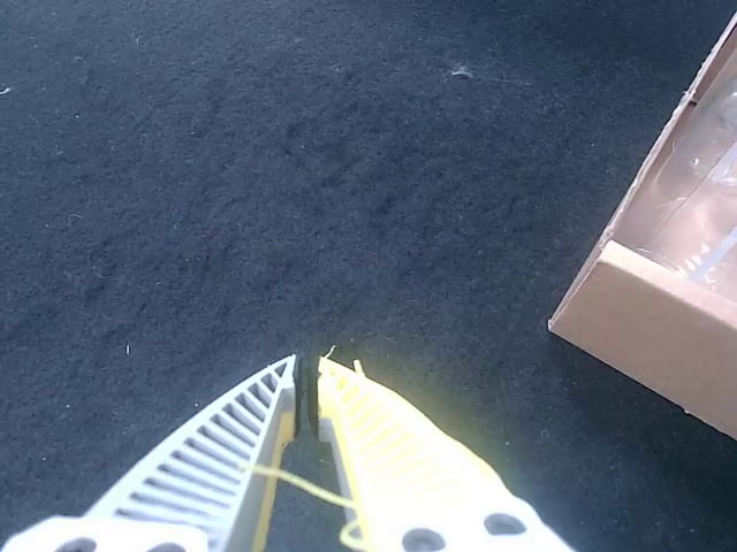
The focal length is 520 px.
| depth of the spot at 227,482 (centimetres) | 8.4 |
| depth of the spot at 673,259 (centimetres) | 21.0 |
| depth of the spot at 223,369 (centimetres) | 20.2 |
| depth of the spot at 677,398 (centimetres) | 18.8 |
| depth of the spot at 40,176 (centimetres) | 25.2 |
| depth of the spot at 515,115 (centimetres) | 25.7 |
